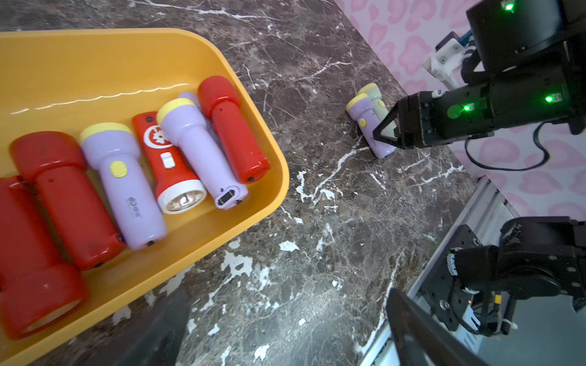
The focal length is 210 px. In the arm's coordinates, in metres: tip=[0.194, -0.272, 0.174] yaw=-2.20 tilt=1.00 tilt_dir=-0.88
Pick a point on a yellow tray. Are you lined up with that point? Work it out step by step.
Yellow tray: pixel (78, 79)
Spot straight below the gripper: (235, 297)
Offset right in the image ~ -0.202 m
Offset up in the image ~ 0.202 m
Image right, in the arm's axes = (cos(yaw), sin(yaw)) = (cos(-2.20), sin(-2.20)) = (-0.589, -0.808)
Image up, in the arm's axes = (-sin(yaw), cos(yaw)) = (0.808, -0.589)
Move = offset right * image right + offset up * image up = -0.202 * (-0.589, -0.808) + 0.202 * (0.808, -0.589) = (0.282, 0.044) m
New position = tip + move = (0.194, -0.272) + (0.282, 0.044) = (0.476, -0.228) m
Distance to move = sqrt(0.282**2 + 0.044**2) = 0.285 m
Lined up (within 0.02 m)? 0.285 >= 0.02, so no
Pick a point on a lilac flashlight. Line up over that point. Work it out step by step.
Lilac flashlight: pixel (110, 149)
Spot straight below the gripper: (235, 297)
Offset right in the image ~ -0.141 m
Offset up in the image ~ 0.120 m
Image right, in the arm's axes = (cos(yaw), sin(yaw)) = (cos(-2.20), sin(-2.20)) = (-0.589, -0.808)
Image up, in the arm's axes = (-sin(yaw), cos(yaw)) = (0.808, -0.589)
Move = offset right * image right + offset up * image up = -0.141 * (-0.589, -0.808) + 0.120 * (0.808, -0.589) = (0.180, 0.043) m
New position = tip + move = (0.194, -0.272) + (0.180, 0.043) = (0.374, -0.229) m
Distance to move = sqrt(0.180**2 + 0.043**2) = 0.185 m
Lined up before moving (within 0.02 m)? 0.185 >= 0.02, so no
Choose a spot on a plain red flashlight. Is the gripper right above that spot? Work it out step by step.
Plain red flashlight: pixel (43, 292)
Spot straight below the gripper: (235, 297)
Offset right in the image ~ -0.145 m
Offset up in the image ~ 0.002 m
Image right, in the arm's axes = (cos(yaw), sin(yaw)) = (cos(-2.20), sin(-2.20)) = (-0.589, -0.808)
Image up, in the arm's axes = (-sin(yaw), cos(yaw)) = (0.808, -0.589)
Move = offset right * image right + offset up * image up = -0.145 * (-0.589, -0.808) + 0.002 * (0.808, -0.589) = (0.087, 0.116) m
New position = tip + move = (0.194, -0.272) + (0.087, 0.116) = (0.281, -0.156) m
Distance to move = sqrt(0.087**2 + 0.116**2) = 0.145 m
Lined up (within 0.02 m)? 0.145 >= 0.02, so no
